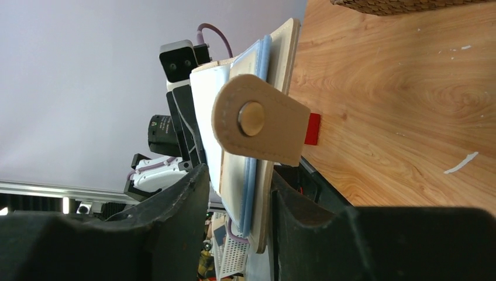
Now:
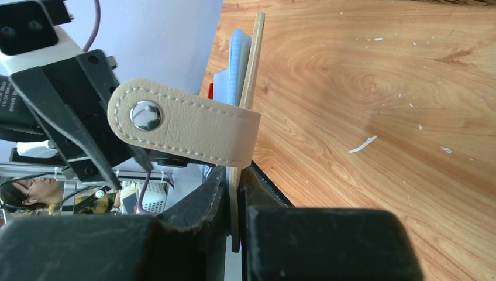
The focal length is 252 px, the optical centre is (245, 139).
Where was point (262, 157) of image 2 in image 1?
[345, 184]
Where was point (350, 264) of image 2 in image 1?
on the gripper
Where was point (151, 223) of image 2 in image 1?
on the gripper
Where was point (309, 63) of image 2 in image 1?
[388, 84]
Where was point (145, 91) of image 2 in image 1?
moved
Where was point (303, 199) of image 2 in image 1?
hidden
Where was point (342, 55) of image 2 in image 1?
[424, 71]
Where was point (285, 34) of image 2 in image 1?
[360, 61]
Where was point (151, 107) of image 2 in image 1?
moved
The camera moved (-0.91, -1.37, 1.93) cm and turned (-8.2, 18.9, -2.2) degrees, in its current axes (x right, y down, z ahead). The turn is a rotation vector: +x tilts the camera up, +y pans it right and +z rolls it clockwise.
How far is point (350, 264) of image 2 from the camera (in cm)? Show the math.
Match in image 1: it moves with the camera, so can't triangulate
Depth by eye: about 2.9 cm
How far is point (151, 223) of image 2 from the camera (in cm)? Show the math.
Match in image 1: it moves with the camera, so can't triangulate
Depth by eye: about 4.0 cm
